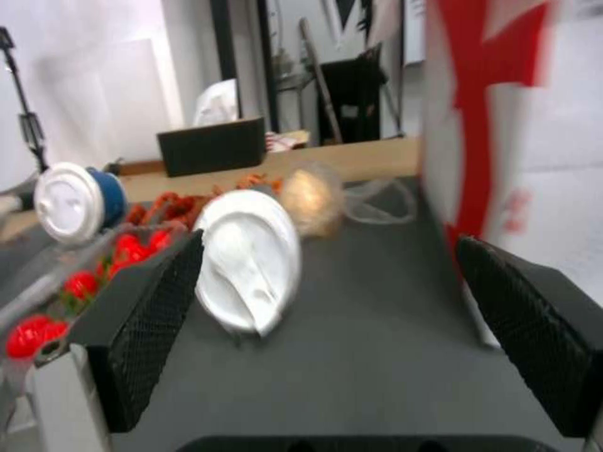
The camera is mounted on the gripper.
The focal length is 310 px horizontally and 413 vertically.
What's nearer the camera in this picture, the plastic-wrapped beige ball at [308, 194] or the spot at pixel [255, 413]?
spot at pixel [255, 413]
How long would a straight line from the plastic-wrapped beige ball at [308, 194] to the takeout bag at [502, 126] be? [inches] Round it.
9
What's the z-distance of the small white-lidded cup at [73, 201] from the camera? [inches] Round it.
17
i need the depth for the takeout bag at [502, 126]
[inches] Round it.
7
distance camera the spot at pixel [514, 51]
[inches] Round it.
7
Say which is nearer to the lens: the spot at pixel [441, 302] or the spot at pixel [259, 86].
spot at pixel [441, 302]
